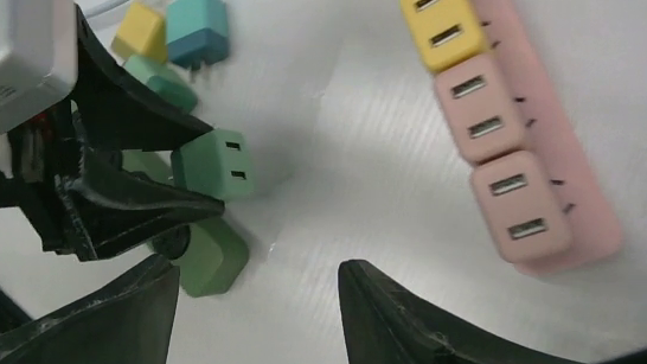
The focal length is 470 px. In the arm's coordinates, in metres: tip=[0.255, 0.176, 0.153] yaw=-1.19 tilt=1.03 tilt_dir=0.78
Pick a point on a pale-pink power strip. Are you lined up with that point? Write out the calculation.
Pale-pink power strip: at (597, 237)
Where the gripper would land if it went straight down: (394, 246)
Gap right in the image ~ 0.097 m
Gap up in the image ~ 0.008 m
Image right, in the arm's axes = (cos(yaw), sin(yaw)) = (cos(-1.19), sin(-1.19)) = (0.372, -0.928)
Image up, in the arm's axes = (-sin(yaw), cos(yaw)) = (0.928, 0.372)
Move = gap right * image right + gap up * image up = 0.097 * (0.372, -0.928) + 0.008 * (0.928, 0.372) = (0.044, -0.087) m
Goal = tip + move = (0.255, 0.176) + (0.044, -0.087) = (0.299, 0.089) m
Distance to move = sqrt(0.044**2 + (-0.087)**2) = 0.097 m
Lined up (within 0.02 m)? 0.097 >= 0.02, so no
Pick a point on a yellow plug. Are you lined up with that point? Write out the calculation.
Yellow plug: at (440, 16)
Where the gripper would land if it went straight down: (394, 246)
Gap right in the image ~ 0.042 m
Gap up in the image ~ 0.100 m
Image right, in the arm's axes = (cos(yaw), sin(yaw)) = (cos(-1.19), sin(-1.19)) = (0.372, -0.928)
Image up, in the arm's axes = (-sin(yaw), cos(yaw)) = (0.928, 0.372)
Move = gap right * image right + gap up * image up = 0.042 * (0.372, -0.928) + 0.100 * (0.928, 0.372) = (0.108, -0.002) m
Goal = tip + move = (0.255, 0.176) + (0.108, -0.002) = (0.363, 0.174) m
Distance to move = sqrt(0.108**2 + (-0.002)**2) = 0.108 m
Lined up (within 0.02 m)? 0.108 >= 0.02, so no
